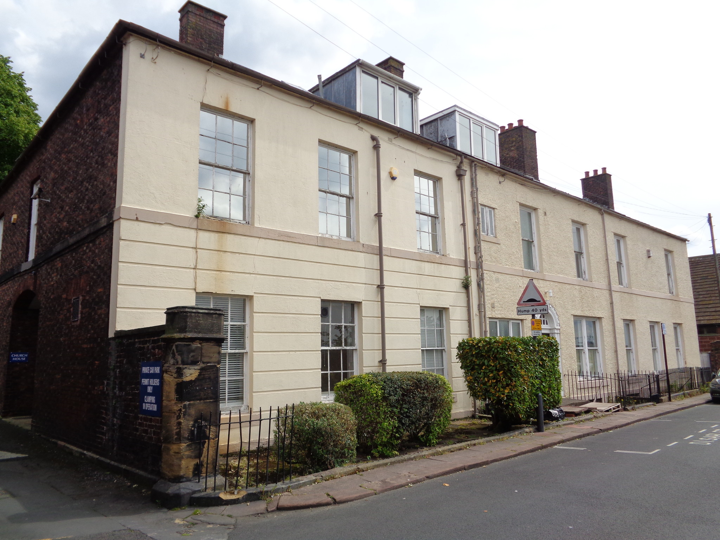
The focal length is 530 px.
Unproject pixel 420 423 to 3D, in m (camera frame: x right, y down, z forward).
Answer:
(1.11, 2.82, 9.71)

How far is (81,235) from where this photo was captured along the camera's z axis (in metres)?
9.95

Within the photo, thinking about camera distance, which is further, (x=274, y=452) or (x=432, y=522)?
(x=274, y=452)

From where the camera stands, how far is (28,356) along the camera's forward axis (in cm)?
1430

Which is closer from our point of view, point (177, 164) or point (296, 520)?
point (296, 520)

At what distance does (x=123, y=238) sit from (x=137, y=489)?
3874 millimetres

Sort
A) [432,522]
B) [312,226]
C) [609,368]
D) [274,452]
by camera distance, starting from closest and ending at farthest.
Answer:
1. [432,522]
2. [274,452]
3. [312,226]
4. [609,368]

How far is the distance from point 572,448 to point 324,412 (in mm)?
5144

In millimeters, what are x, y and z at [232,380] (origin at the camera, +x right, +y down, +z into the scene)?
(-2317, 2022, 9648)

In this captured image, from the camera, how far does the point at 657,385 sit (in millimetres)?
17875

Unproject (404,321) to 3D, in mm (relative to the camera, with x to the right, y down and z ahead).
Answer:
(1075, 1237, 12797)

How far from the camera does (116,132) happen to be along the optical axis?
9.18m

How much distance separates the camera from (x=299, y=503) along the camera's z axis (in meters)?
6.50

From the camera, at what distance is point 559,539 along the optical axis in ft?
16.9

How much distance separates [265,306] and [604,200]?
58.6 feet

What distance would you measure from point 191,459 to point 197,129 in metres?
5.94

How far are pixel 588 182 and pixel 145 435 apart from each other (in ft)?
70.8

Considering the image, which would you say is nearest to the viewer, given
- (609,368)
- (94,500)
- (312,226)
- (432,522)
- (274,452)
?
(432,522)

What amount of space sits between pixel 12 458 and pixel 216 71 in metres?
8.08

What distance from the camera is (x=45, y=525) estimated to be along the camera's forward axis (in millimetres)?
5906

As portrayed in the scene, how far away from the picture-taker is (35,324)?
14.5 m

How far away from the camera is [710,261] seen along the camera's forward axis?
102 ft

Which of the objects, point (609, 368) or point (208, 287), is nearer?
point (208, 287)
